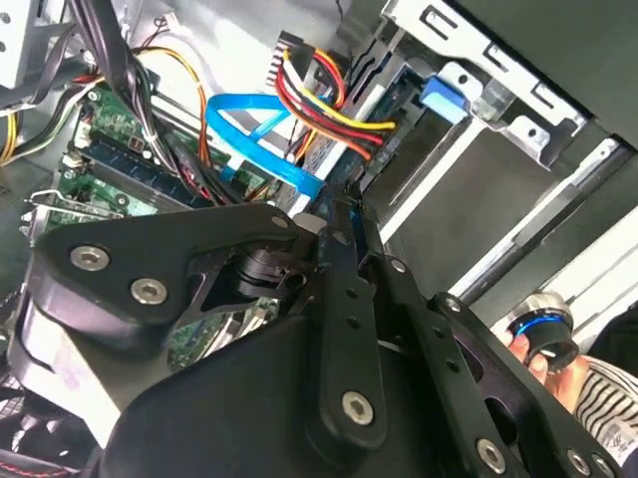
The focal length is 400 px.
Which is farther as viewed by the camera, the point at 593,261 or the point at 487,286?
the point at 593,261

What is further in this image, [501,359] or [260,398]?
[501,359]

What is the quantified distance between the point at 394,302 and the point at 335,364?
43mm

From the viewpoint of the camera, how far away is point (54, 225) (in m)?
0.34

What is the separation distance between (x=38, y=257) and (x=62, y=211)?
29.0 cm

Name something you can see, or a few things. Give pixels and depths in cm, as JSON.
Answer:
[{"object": "disk", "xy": [399, 111], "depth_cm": 15.3}]

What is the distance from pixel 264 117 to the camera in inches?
12.05

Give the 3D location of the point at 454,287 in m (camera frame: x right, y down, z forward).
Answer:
(0.062, 0.023, 0.180)

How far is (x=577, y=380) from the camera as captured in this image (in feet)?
1.30

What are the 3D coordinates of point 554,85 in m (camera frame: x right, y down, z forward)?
(0.079, -0.051, 0.130)

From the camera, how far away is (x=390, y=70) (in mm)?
159

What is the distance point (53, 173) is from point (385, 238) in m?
0.29

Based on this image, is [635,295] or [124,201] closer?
[124,201]

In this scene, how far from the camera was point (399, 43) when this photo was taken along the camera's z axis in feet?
0.55

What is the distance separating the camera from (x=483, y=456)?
0.06 metres

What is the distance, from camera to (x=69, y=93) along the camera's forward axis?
277mm

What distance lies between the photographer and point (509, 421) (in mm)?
94
